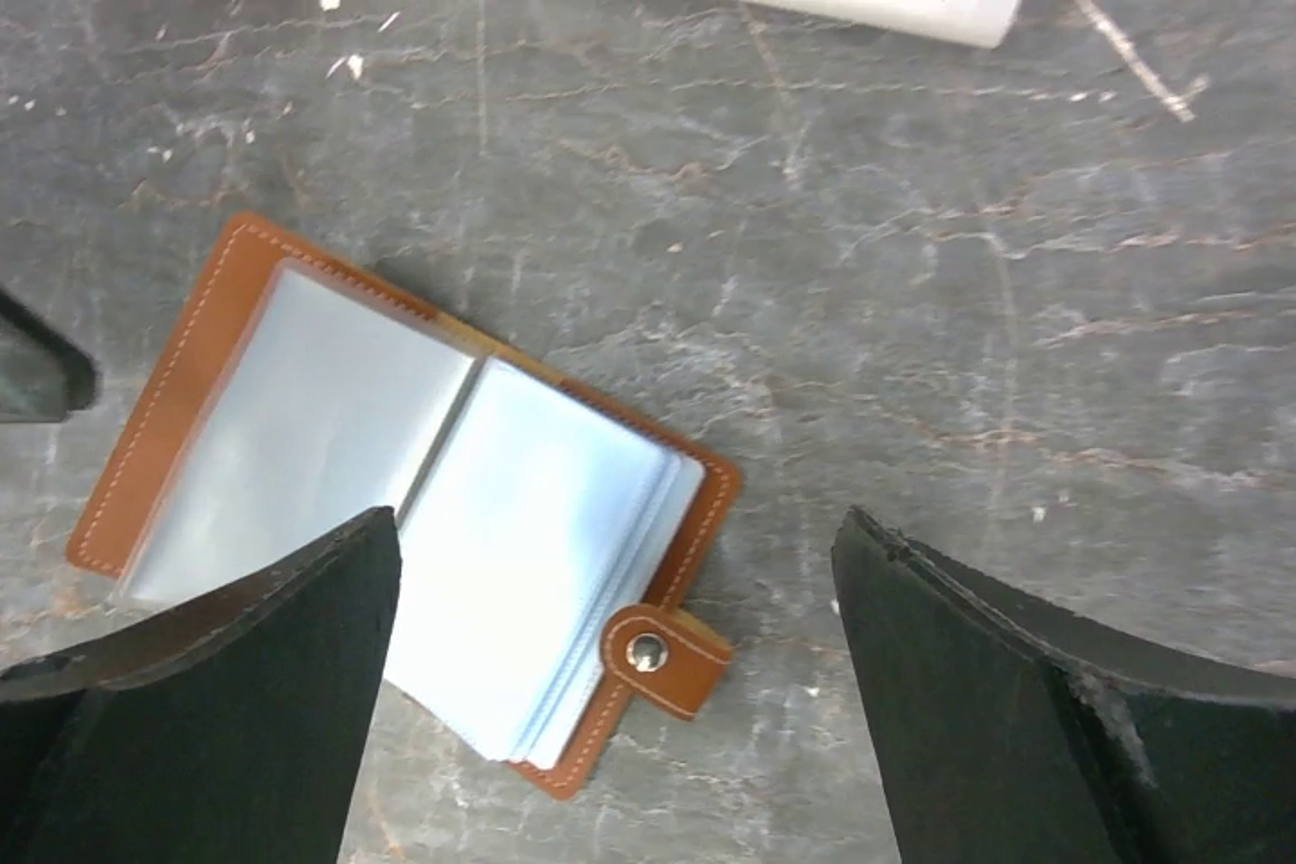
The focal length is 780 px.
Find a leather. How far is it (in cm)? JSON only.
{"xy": [677, 684], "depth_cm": 19.5}
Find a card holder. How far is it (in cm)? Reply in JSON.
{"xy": [260, 247], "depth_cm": 20.2}
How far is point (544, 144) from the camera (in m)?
0.234
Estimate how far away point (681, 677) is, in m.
0.195
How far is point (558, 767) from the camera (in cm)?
21.4
